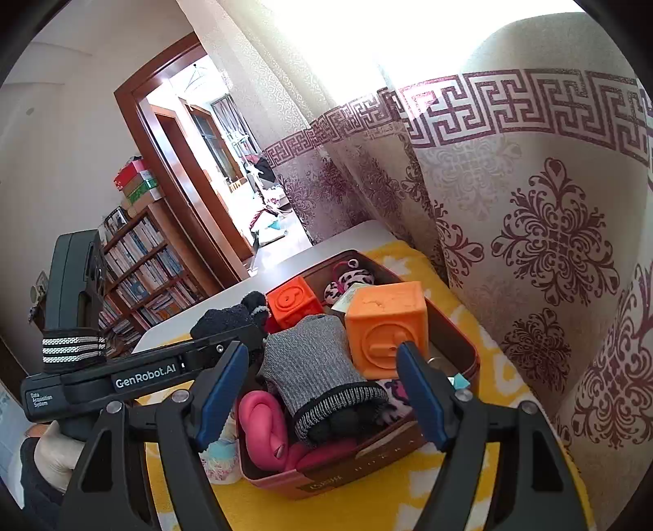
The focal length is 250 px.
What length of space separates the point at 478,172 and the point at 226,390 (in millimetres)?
205

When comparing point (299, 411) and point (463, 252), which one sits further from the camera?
point (463, 252)

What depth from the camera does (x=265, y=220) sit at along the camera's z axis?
3278 mm

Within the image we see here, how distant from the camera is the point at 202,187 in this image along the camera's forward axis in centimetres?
240.3

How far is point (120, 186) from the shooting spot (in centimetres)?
117.1

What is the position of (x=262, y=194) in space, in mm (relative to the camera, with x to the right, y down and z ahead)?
(-980, -1393, 3886)

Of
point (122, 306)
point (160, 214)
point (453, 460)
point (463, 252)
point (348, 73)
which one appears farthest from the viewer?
point (122, 306)

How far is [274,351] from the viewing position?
0.180 metres

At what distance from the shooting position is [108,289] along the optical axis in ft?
4.805

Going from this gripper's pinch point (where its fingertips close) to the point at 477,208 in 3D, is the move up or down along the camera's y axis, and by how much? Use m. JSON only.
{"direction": "up", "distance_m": 0.092}

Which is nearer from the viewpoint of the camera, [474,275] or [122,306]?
[474,275]

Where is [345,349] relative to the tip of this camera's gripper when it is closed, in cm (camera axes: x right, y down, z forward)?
(1.6, 1.4, 4.6)

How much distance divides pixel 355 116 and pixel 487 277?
0.879ft

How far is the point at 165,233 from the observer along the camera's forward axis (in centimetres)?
136.8

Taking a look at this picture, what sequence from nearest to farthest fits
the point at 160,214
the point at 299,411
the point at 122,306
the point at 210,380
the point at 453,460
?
the point at 453,460
the point at 210,380
the point at 299,411
the point at 160,214
the point at 122,306

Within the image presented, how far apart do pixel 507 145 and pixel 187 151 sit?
292.1 cm

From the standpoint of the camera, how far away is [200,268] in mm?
1613

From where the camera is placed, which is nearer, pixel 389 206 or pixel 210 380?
pixel 210 380

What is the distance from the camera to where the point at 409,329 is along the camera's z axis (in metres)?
0.150

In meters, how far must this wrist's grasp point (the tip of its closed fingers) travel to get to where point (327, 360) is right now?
0.037

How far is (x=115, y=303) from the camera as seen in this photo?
5.014ft

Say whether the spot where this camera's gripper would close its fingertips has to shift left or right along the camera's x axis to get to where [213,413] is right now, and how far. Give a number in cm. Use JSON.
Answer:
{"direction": "left", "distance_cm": 3.8}

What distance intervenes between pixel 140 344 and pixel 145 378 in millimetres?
716

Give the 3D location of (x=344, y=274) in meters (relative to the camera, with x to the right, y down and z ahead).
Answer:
(0.028, -0.005, 0.311)

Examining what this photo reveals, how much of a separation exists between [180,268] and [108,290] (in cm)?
76.1

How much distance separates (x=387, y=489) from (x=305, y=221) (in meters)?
0.542

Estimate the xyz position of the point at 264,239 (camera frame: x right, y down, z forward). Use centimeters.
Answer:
(-75.3, -52.0, 319.9)
